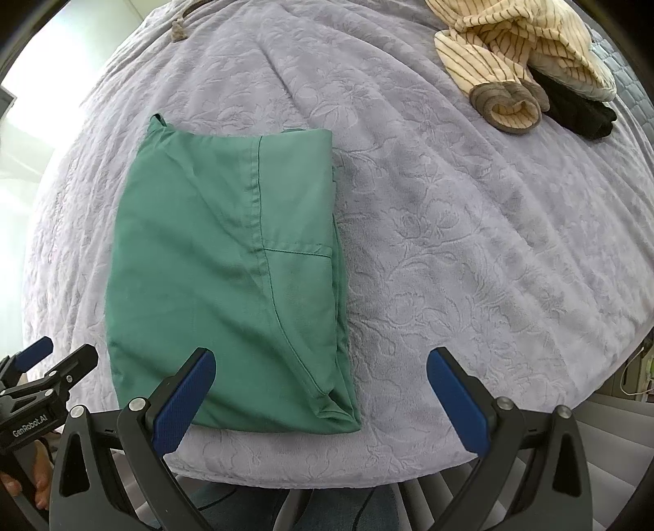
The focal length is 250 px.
Distance from camera to the spot at pixel <480, 208>: does it exceed 15 cm? Answer yes or no. yes
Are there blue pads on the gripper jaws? Yes, the gripper jaws have blue pads.
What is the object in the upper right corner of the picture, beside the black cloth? It is a bundled cream-coloured fabric item with dark stripes.
Quick one: depth of the spot at pixel <426, 347> (centimeters)? 24.5
Please tell me the depth of the green garment @ <229, 266> as seen from the camera. Answer in centimeters. 23.0
What distance is the spot at pixel <303, 469> from the camera at (centimeters)? 22.2
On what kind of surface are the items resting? A light grey, textured fabric cover
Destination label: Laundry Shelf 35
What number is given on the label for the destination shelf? The destination label gives shelf number 35.
